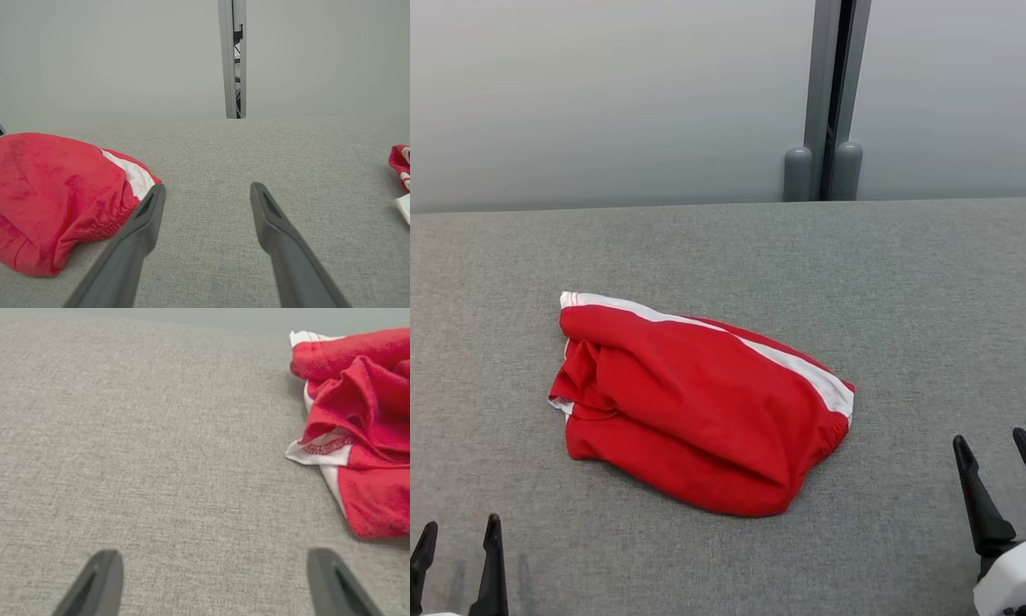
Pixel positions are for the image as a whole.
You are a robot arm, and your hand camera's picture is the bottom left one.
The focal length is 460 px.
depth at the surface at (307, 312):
27 in
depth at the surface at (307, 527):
8 in
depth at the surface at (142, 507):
8 in
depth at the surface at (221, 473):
9 in
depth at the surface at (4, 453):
9 in
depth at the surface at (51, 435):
10 in
